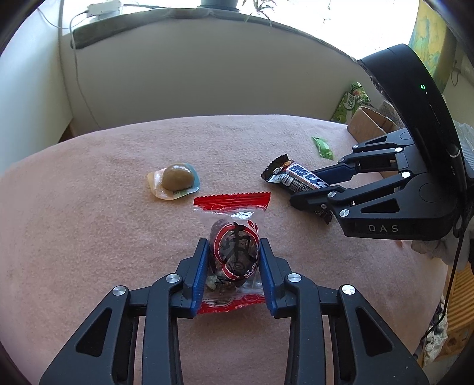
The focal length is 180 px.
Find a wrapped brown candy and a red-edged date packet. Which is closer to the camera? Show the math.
Wrapped brown candy: at (176, 179), depth: about 14.7 cm
Red-edged date packet: at (233, 252), depth: about 9.8 cm
Depths: 9.8 < 14.7
Closer: red-edged date packet
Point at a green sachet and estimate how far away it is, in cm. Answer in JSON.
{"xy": [323, 148], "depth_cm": 22.7}
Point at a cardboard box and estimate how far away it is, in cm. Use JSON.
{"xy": [367, 124], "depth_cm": 24.8}
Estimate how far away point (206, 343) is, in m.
0.09
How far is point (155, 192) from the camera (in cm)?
14.4
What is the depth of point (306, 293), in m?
0.07
